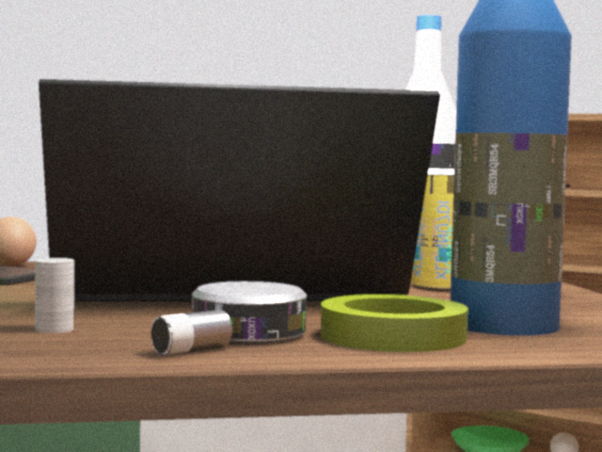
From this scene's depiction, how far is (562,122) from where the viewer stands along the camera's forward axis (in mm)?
755

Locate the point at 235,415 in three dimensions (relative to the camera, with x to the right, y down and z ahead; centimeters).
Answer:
(-4.1, 11.9, 61.5)

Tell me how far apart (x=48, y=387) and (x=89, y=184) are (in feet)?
0.855

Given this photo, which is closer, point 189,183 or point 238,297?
point 238,297

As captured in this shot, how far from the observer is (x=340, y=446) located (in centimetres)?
248.0

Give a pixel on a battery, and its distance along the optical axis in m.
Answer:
[191,331], 0.656 m

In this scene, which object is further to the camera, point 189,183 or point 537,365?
point 189,183

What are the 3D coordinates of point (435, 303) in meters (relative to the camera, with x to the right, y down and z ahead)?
(0.104, 0.060, 0.752)

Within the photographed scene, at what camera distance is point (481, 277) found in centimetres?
75.8

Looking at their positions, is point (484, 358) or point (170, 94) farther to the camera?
point (170, 94)

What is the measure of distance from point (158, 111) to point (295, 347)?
23.1cm

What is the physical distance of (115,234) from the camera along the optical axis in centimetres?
84.3

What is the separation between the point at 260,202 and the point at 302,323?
160mm

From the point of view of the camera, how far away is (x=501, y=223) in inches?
29.45

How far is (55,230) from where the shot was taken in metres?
0.834

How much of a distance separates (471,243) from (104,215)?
12.15 inches

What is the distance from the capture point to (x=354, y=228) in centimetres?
86.7

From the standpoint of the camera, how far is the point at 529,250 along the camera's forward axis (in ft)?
2.455
